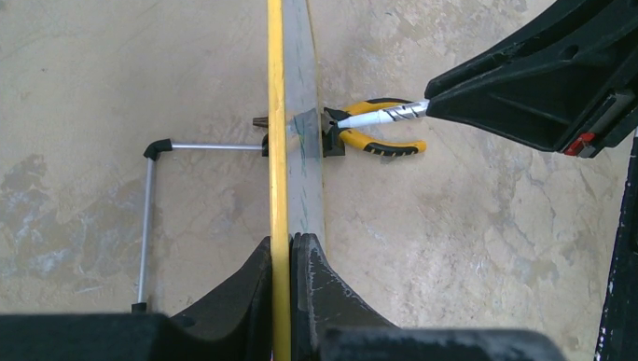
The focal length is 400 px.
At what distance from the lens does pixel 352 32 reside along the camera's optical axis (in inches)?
16.29

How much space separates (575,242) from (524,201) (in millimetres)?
64

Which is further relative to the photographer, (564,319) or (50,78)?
(564,319)

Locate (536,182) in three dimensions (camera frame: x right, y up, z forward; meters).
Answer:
(0.220, -0.002, 0.405)

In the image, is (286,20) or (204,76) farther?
(204,76)

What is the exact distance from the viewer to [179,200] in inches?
13.25

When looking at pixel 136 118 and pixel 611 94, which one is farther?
pixel 136 118

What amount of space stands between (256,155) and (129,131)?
112 mm

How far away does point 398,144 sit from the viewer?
15.03 inches

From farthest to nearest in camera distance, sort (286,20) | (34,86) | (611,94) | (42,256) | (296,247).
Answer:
(34,86)
(42,256)
(611,94)
(286,20)
(296,247)

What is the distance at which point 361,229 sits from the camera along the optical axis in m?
0.359

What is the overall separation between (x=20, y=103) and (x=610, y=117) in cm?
43.1

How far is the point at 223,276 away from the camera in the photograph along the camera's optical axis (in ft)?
1.072

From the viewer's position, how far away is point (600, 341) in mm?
371

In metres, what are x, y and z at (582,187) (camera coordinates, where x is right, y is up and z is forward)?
(0.272, -0.007, 0.414)

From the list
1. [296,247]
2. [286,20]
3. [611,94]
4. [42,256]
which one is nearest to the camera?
[296,247]

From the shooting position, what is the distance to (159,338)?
0.123 ft

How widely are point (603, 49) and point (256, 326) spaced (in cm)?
21.0

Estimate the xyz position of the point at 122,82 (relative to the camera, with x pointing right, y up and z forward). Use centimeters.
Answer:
(-17.7, 8.8, 35.5)

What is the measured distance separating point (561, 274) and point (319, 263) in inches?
14.12

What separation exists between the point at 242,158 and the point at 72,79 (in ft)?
0.545

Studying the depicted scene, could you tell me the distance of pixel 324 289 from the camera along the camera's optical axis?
0.097 metres

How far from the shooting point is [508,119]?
0.790 ft
